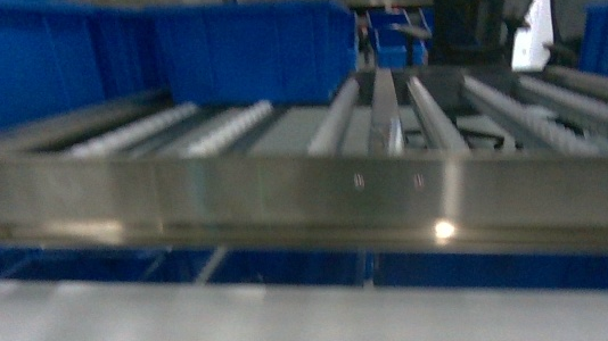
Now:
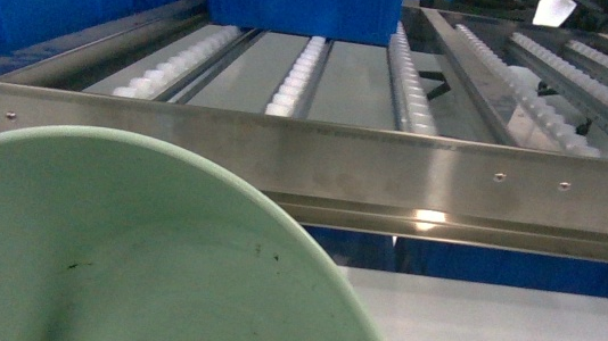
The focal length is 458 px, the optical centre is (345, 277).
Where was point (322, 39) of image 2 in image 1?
[267, 102]
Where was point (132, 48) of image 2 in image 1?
[93, 128]
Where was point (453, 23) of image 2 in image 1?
[405, 79]
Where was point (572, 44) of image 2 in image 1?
[520, 81]
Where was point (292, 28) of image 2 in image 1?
[240, 98]
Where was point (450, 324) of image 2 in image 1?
[354, 327]
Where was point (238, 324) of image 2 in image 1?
out of view
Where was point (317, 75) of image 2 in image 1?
[252, 131]
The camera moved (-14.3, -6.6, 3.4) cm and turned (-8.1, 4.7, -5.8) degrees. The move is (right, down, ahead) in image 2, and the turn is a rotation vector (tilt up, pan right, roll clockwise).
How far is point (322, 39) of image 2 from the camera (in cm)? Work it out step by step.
Same point in image 1: (267, 102)
Lens distortion: small
With the camera's turn undone = (267, 102) rotated by (8.1, -4.7, 5.8) degrees = (244, 9)
Shift in x = 244 − 322 = -78 px
Pixels from centre = 244 − 345 = -101 px
Depth = (focal length × move right − pixels from centre × move ahead) ÷ shift = (458 × (-14.3) − (-101) × 3.4) ÷ (-78) = (-6549.4 − (-343.4)) ÷ (-78) = -6206 ÷ (-78) = 79.6 cm
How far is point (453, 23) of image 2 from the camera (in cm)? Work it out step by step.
Same point in image 1: (405, 79)
Lens distortion: small
With the camera's turn undone = (405, 79) rotated by (8.1, -4.7, 5.8) degrees = (394, 5)
Shift in x = 394 − 453 = -59 px
Pixels from centre = 394 − 345 = 49 px
Depth = (focal length × move right − pixels from centre × move ahead) ÷ shift = (458 × (-14.3) − 49 × 3.4) ÷ (-59) = (-6549.4 − 166.6) ÷ (-59) = -6716 ÷ (-59) = 113.8 cm
